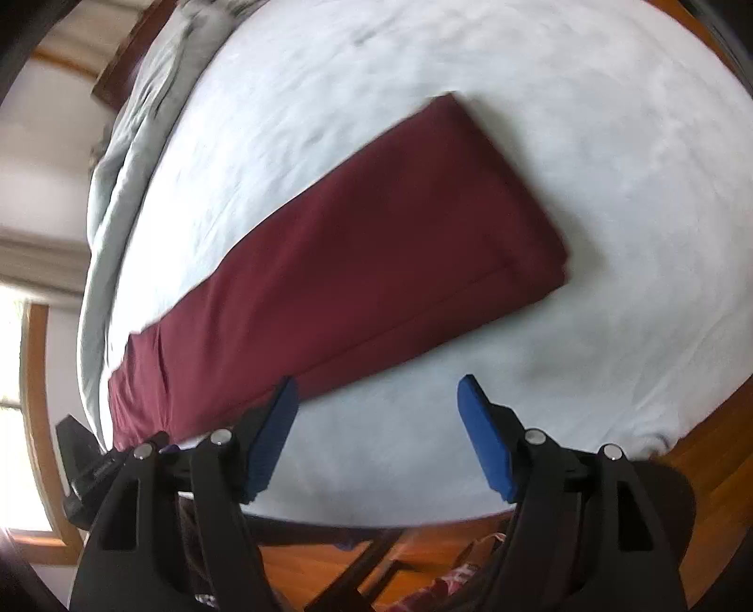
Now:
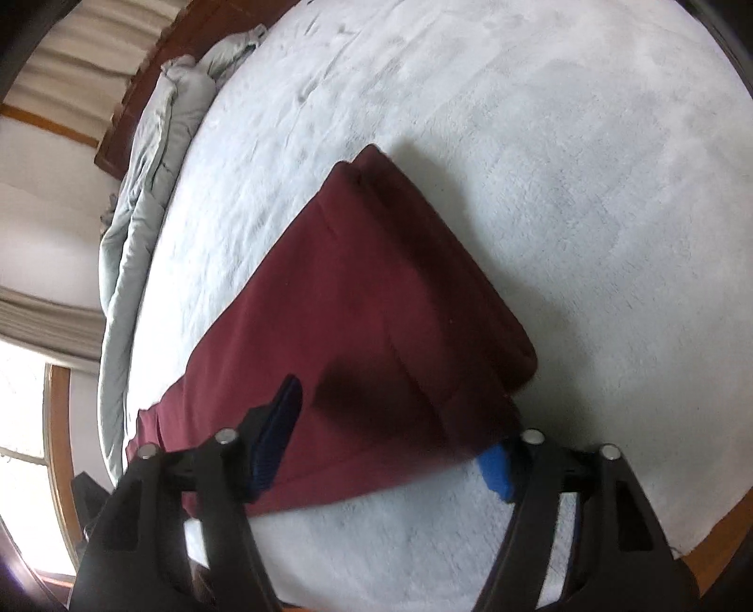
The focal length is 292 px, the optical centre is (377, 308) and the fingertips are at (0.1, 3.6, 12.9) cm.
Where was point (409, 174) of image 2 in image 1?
[481, 119]
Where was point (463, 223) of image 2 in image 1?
[521, 159]
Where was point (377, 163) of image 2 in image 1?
[461, 106]
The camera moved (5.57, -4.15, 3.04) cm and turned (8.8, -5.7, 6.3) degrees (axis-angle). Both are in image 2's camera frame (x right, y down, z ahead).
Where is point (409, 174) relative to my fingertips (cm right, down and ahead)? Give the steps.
Same point in image 1: (481, 119)
Lens distortion: too large to triangulate
Depth by eye ~ 13.9 cm
Right of the camera ~ 1.7 cm
Down from the camera ~ -6.9 cm
Offset = (right, down, depth) - fingertips = (1.7, -6.9, 13.9) - (0.1, 3.6, 12.9) = (1.6, -10.5, 1.0) cm
Would closing now pinch that exact spot? no
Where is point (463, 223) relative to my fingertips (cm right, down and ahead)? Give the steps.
Same point in image 1: (521, 159)
Lens distortion: too large to triangulate
Depth by eye ~ 11.6 cm
Right of the camera ~ 3.6 cm
Down from the camera ~ -3.6 cm
Offset = (right, down, depth) - fingertips = (3.6, -3.6, 11.6) - (0.1, 3.6, 12.9) = (3.5, -7.2, -1.3) cm
Would closing now pinch that exact spot? no
